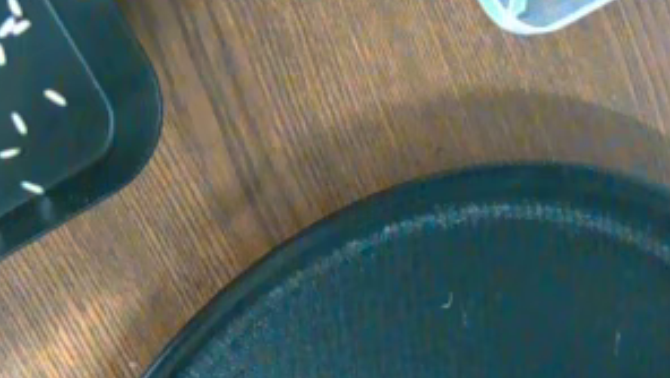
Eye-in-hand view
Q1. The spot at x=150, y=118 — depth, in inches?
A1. 9.0 inches.

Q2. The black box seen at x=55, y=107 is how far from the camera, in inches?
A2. 8.9 inches.

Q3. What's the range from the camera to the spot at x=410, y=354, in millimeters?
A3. 269 millimeters.

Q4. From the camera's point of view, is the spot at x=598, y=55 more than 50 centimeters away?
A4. No.

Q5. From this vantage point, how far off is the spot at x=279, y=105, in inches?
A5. 10.1 inches.

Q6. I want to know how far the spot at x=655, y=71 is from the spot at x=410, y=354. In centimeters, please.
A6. 15.8 centimeters.

